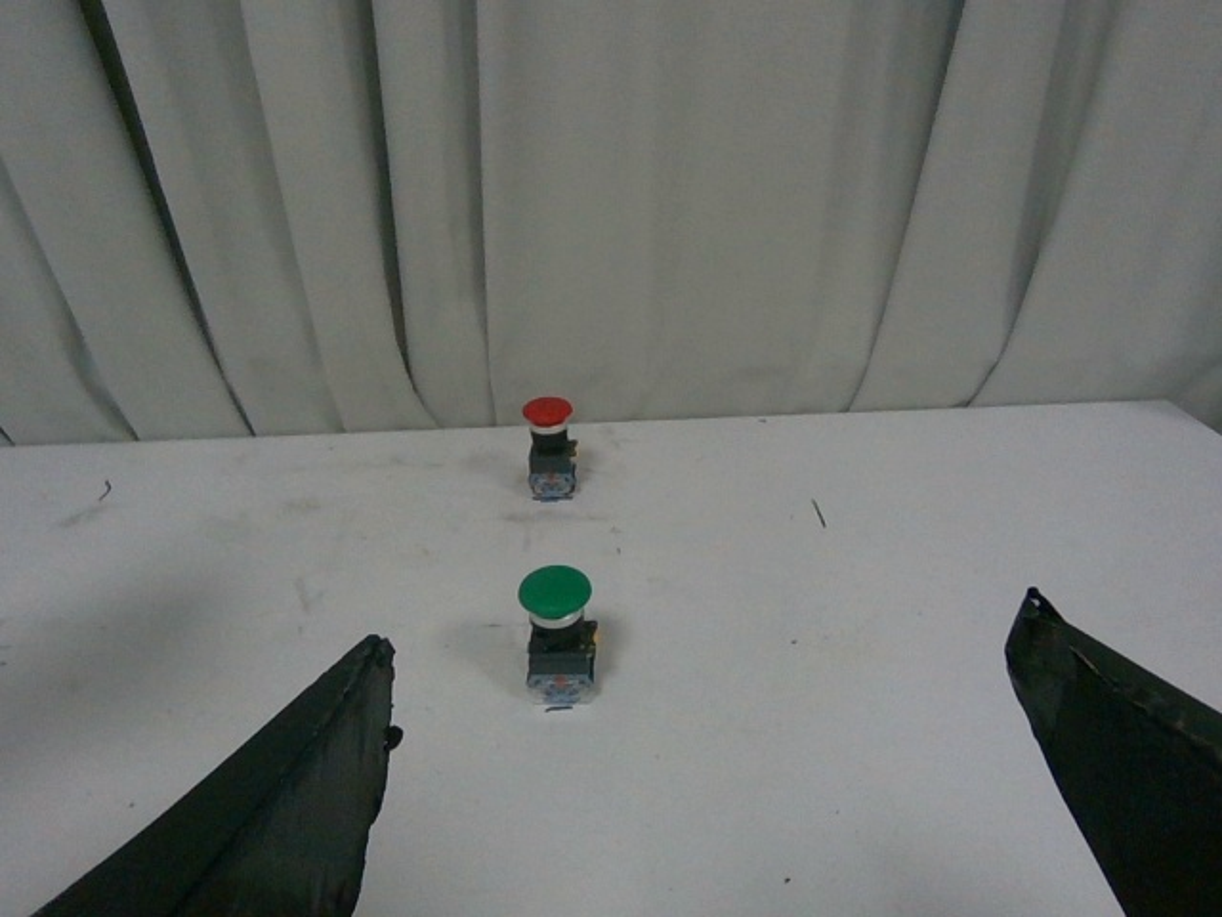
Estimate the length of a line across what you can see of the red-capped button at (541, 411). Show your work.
Physical size: about 3.7 cm
Endpoints: (522, 411), (571, 411)
Size in the image = 571 - 522 = 49 px
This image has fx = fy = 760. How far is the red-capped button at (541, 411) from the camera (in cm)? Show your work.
Depth = focal length * physical size / size in the image = 760 * 3.7 / 49 = 57.4 cm
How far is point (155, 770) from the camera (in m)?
0.394
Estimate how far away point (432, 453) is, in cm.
67.1
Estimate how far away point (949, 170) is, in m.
0.569
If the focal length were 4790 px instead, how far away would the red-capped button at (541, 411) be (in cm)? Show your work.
Depth = focal length * physical size / size in the image = 4790 * 3.7 / 49 = 361.7 cm
